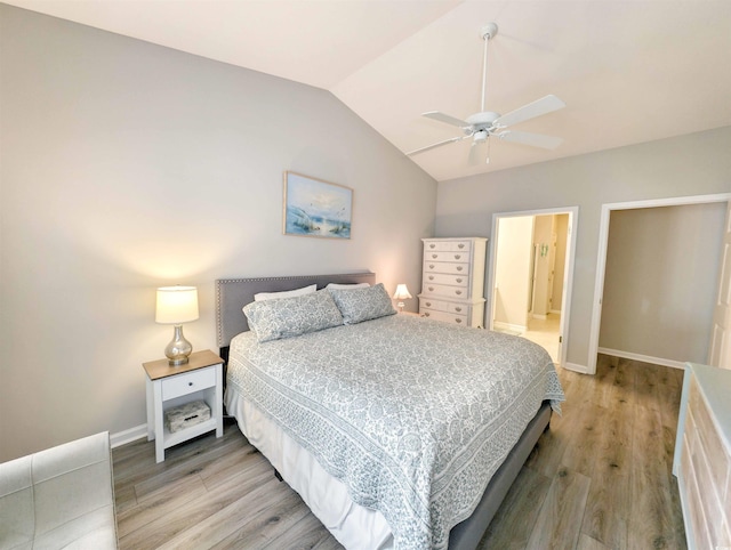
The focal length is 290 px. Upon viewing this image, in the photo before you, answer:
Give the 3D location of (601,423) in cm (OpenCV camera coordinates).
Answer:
(201, 127, 244)

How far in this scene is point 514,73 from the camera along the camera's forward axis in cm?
241

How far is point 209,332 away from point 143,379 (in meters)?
0.53

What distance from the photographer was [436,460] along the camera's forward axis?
3.40 feet

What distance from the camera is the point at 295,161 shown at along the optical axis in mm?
2852

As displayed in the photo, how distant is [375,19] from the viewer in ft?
6.73

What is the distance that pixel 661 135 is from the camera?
2924 mm

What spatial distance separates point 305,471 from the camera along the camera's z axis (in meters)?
1.57

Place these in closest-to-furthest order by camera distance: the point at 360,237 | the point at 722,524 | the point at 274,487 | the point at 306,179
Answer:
1. the point at 722,524
2. the point at 274,487
3. the point at 306,179
4. the point at 360,237

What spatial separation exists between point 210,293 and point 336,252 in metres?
1.41

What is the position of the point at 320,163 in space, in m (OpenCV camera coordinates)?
(-0.48, -1.19, 3.07)

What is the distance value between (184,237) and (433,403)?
2.15 metres

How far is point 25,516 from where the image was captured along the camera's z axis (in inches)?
37.9

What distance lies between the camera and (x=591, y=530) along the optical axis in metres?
1.49

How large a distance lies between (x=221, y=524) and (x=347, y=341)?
121 cm

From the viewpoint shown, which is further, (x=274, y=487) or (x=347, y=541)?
(x=274, y=487)

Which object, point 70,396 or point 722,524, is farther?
point 70,396

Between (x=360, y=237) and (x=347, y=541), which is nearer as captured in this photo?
(x=347, y=541)

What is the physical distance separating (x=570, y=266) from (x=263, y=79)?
3.95 meters

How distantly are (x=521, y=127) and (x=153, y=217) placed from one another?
138 inches

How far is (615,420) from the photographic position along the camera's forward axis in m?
2.49

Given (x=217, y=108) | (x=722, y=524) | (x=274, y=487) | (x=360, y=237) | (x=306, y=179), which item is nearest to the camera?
(x=722, y=524)

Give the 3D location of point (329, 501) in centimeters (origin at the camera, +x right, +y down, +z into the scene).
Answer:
(-18, 112, 142)
